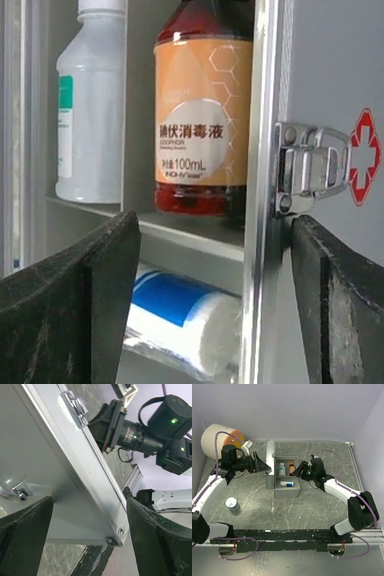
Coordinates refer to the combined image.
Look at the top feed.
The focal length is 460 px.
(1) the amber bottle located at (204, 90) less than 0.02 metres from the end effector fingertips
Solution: No
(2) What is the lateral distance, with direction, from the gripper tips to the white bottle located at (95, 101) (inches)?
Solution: 2.3 inches left
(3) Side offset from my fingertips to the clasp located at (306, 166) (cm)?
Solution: 2.6 centimetres right
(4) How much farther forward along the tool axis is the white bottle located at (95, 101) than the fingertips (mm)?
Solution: 71 millimetres
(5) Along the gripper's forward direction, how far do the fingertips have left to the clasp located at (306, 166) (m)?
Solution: 0.006 metres
